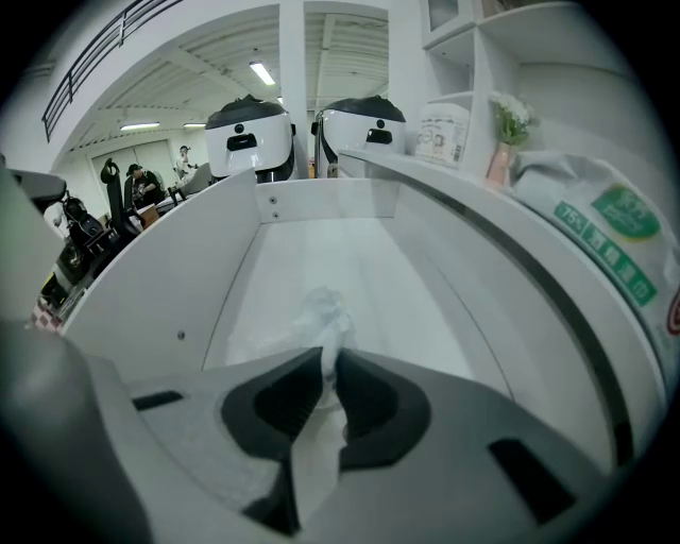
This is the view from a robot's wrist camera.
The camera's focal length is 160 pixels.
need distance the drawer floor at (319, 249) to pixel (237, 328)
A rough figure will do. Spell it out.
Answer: Sixteen centimetres
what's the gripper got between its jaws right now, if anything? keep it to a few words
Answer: a crumpled, whitish, tissue-like piece
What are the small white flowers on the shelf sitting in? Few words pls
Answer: a pink vase
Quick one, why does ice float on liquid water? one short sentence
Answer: Ice floats because it is less dense than liquid water.
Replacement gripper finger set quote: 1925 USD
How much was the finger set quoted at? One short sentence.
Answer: The finger set was quoted at 1925 USD.
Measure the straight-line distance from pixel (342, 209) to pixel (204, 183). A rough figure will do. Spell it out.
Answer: One hundred sixty-nine centimetres
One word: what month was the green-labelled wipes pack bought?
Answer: Unknown
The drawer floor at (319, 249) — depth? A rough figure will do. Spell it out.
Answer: Twenty-five centimetres
